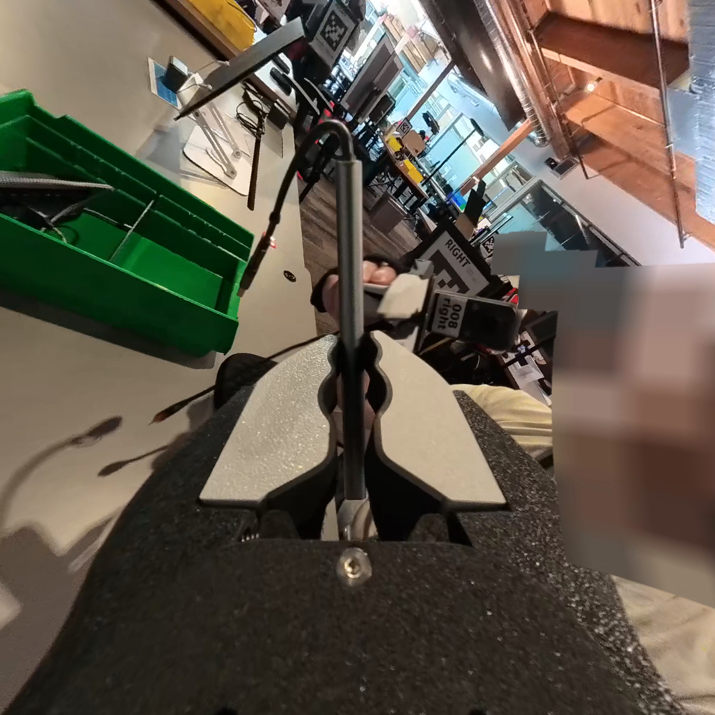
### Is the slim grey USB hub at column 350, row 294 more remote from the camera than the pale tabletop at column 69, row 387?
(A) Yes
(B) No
B

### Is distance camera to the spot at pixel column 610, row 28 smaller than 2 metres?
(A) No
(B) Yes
A

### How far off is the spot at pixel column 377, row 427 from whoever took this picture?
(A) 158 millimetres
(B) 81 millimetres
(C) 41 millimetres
B

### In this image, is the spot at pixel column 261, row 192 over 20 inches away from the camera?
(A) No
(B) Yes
B

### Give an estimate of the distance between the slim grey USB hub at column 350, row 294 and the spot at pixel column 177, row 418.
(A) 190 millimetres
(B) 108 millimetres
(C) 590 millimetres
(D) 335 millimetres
D

